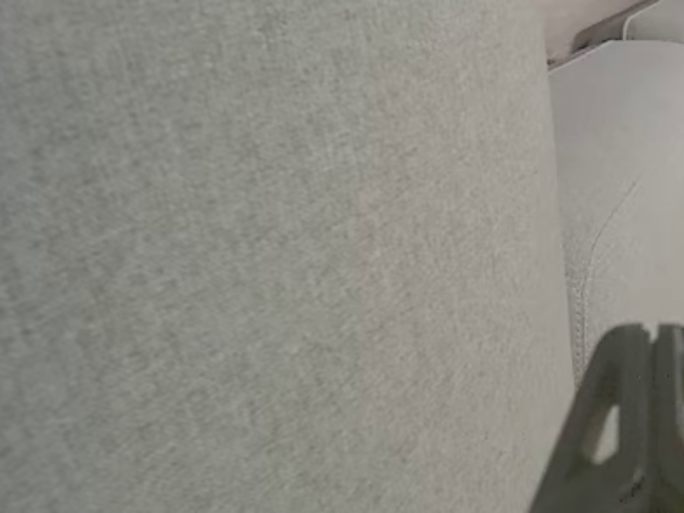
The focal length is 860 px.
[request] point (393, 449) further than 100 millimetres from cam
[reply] yes
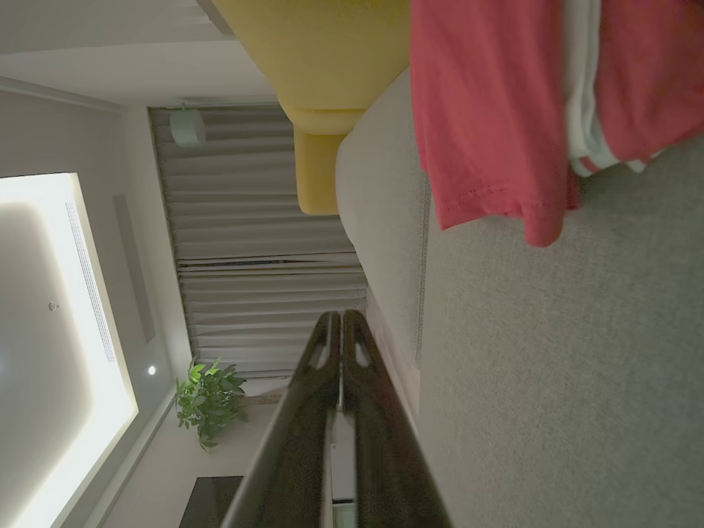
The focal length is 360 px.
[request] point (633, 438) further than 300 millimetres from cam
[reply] no
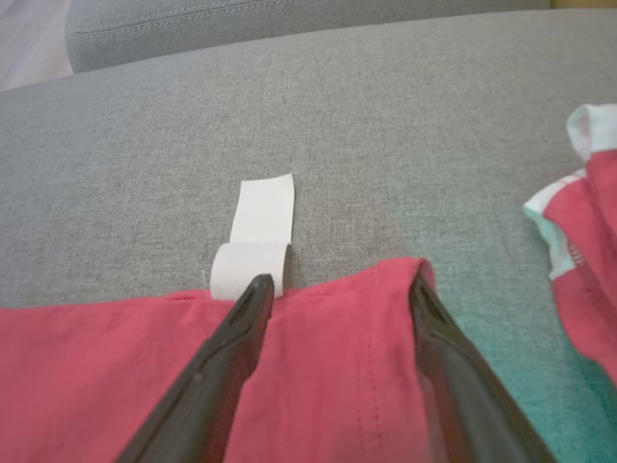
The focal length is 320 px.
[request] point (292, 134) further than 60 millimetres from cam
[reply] yes
